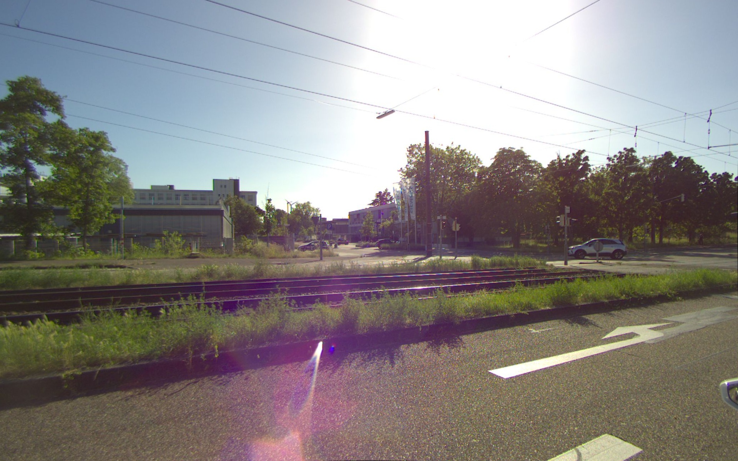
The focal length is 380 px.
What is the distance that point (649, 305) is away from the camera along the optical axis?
323 inches

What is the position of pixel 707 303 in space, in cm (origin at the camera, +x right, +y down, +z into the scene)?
(759, 152, 855)

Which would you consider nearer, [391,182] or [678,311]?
[678,311]

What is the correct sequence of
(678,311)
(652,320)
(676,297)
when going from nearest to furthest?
(652,320) → (678,311) → (676,297)

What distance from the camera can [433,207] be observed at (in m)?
57.5

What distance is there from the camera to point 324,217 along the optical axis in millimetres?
35903

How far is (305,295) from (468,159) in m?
56.2

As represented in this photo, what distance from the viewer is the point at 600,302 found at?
8.03m

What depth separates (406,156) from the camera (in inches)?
2687

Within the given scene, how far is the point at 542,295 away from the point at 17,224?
26.0 metres

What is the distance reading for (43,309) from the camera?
22.7 ft

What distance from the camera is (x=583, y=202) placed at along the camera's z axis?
45236mm

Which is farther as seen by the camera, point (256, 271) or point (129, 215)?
point (129, 215)

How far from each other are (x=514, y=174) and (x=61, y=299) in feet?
151

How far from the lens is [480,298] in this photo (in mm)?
6742

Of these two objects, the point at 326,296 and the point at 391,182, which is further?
the point at 391,182

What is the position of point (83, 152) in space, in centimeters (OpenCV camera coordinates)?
(-1774, -480, 2332)

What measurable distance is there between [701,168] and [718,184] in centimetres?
1017

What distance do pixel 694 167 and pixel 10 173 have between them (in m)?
88.3

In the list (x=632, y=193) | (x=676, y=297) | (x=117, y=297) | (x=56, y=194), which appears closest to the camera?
(x=117, y=297)

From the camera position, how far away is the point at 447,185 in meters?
59.4

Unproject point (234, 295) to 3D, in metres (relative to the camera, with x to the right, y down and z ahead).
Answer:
(-3.13, 1.37, 8.63)

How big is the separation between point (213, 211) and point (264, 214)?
49.5 feet
